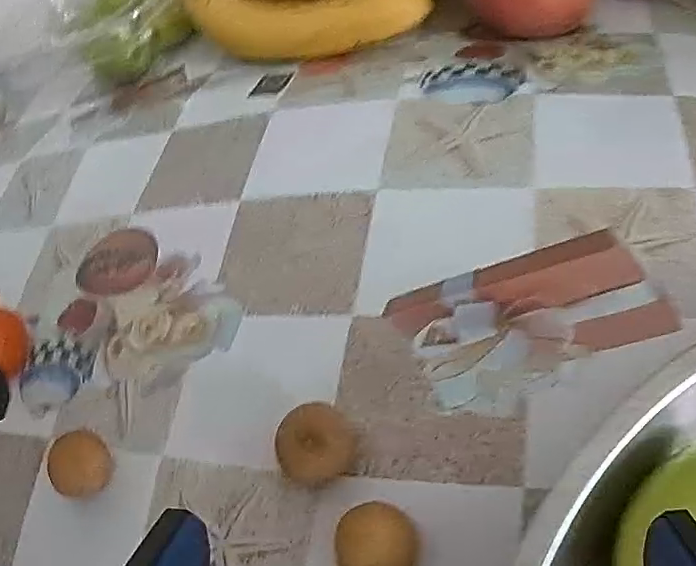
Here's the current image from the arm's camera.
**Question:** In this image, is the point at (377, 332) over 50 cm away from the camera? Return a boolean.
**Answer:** false

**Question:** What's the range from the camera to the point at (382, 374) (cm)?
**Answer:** about 21.4 cm

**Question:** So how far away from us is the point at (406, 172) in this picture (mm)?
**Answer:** about 267 mm

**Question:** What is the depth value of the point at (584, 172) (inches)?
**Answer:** about 9.4 in

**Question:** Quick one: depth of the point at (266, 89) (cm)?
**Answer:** about 33.8 cm

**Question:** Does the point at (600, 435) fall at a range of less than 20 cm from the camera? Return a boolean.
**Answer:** true

